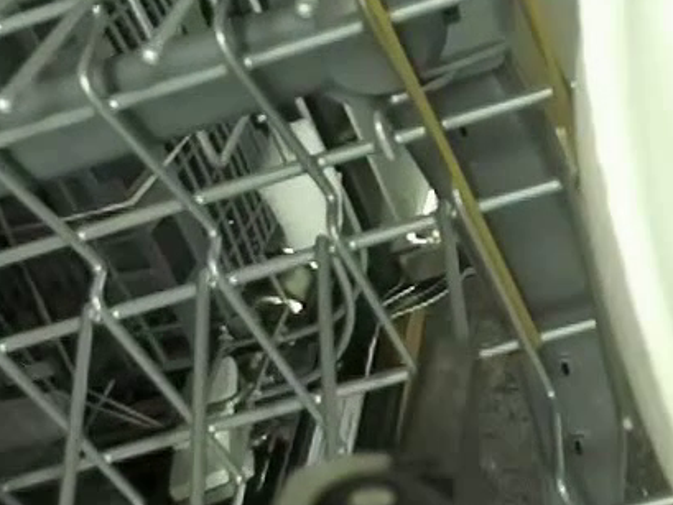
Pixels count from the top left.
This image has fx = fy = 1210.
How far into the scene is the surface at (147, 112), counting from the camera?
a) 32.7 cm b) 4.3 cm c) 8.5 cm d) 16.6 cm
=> a) 32.7 cm
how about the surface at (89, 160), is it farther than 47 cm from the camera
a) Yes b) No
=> b) No
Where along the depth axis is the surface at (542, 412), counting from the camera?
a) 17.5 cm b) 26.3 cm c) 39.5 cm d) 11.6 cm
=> c) 39.5 cm
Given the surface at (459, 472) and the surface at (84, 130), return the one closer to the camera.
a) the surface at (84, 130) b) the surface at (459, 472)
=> b) the surface at (459, 472)
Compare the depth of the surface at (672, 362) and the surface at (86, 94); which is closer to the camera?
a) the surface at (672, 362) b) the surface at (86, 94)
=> a) the surface at (672, 362)
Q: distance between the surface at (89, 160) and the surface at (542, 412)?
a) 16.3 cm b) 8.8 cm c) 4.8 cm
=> a) 16.3 cm
